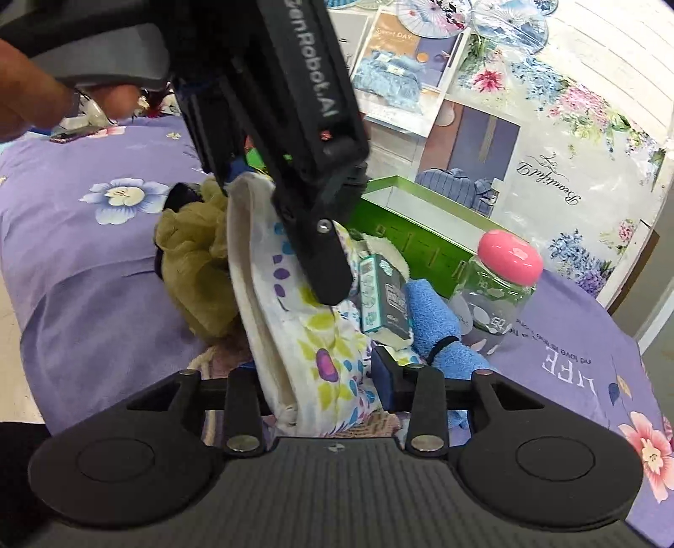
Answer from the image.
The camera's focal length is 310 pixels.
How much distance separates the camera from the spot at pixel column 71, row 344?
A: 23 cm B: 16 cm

B

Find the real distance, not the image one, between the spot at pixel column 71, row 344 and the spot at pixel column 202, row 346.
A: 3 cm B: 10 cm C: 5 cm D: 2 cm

B

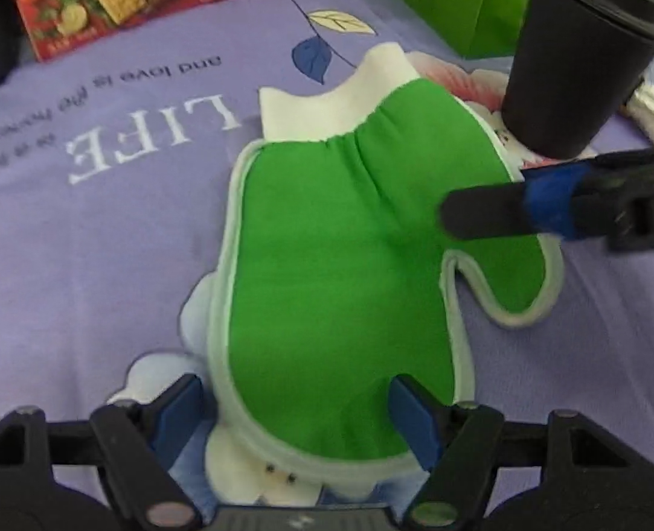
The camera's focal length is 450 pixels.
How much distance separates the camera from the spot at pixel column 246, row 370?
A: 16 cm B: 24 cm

A

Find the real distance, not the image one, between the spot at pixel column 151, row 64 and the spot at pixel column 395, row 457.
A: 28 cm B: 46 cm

A

